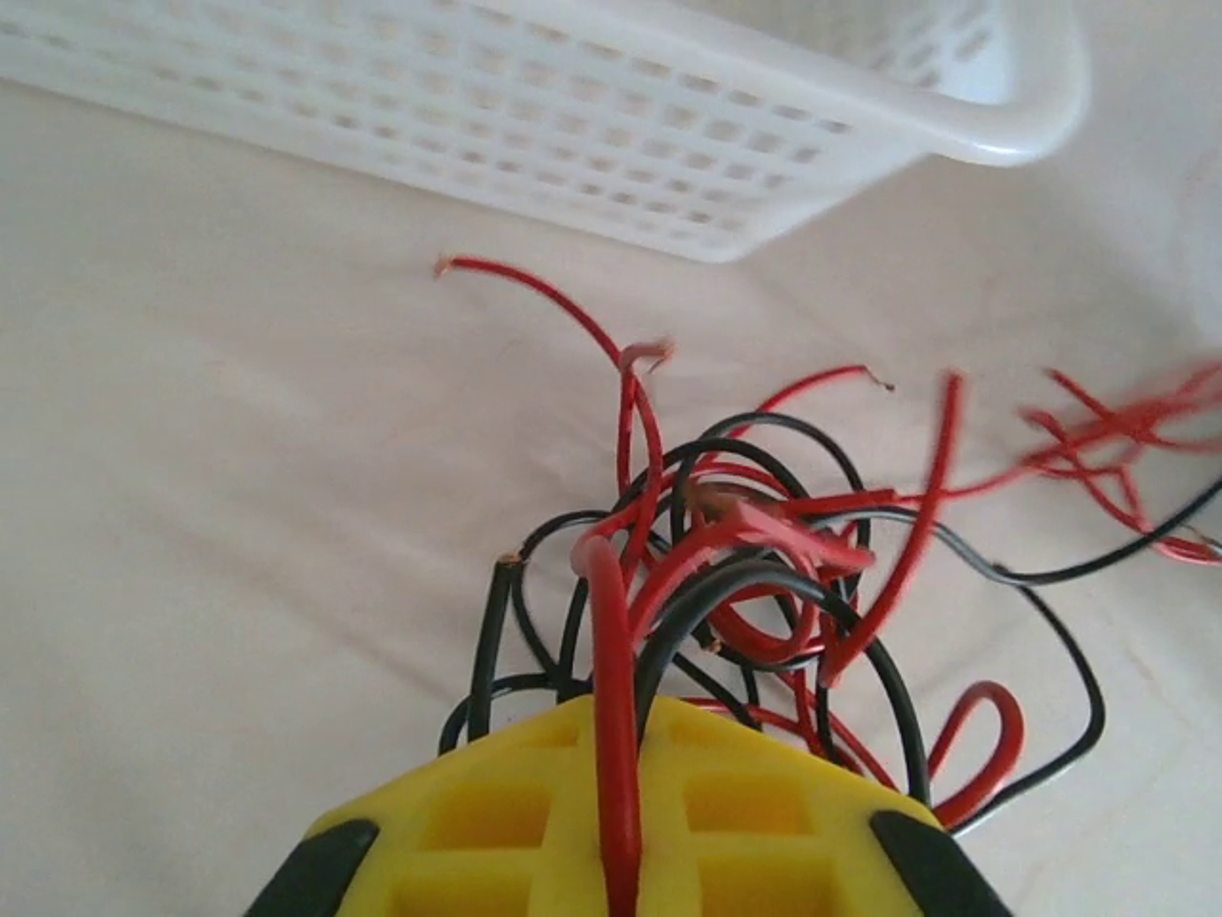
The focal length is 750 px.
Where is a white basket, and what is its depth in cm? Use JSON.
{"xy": [573, 134], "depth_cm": 17.3}
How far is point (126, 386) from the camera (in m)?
0.181
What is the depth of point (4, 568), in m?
0.161
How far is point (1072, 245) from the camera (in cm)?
31.0
